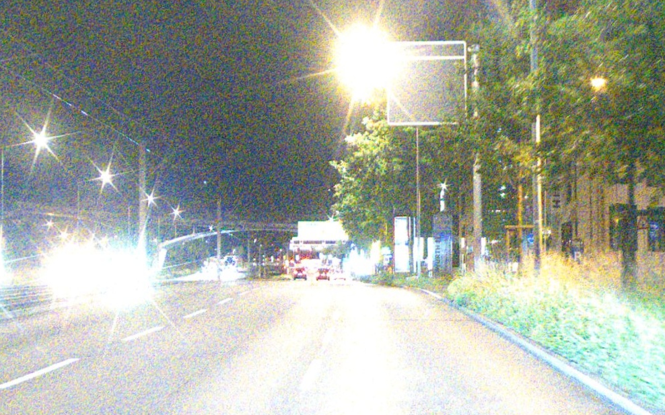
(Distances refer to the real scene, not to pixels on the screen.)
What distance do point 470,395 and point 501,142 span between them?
48.9 ft

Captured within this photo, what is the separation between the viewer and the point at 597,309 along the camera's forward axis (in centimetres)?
1460

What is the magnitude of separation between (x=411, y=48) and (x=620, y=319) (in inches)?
823

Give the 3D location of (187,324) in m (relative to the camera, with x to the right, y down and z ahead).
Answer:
(-2.90, 2.24, 22.02)

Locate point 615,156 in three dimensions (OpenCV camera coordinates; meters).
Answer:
(4.34, -0.75, 16.42)

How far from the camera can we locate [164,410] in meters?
10.3

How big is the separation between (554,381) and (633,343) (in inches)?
58.9

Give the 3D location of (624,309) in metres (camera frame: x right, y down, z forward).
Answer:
(3.63, 1.20, 13.29)

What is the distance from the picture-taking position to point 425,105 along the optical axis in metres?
32.8

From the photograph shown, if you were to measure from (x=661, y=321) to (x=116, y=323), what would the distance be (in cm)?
1323

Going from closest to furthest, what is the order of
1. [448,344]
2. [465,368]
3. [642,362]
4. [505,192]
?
[642,362] → [465,368] → [448,344] → [505,192]

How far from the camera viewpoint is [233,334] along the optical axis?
778 inches

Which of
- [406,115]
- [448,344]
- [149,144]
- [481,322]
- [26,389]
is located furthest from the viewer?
[149,144]

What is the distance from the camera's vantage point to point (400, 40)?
32805 millimetres

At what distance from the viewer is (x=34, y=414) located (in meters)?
10.0

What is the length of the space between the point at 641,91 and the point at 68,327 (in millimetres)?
11441

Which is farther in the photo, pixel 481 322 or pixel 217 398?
pixel 481 322

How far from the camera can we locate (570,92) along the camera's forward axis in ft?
56.2

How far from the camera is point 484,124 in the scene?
1087 inches

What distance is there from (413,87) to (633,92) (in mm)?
18048

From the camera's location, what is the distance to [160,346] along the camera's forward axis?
17.0m

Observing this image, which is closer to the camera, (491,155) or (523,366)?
(523,366)

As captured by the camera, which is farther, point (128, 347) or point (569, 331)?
point (128, 347)
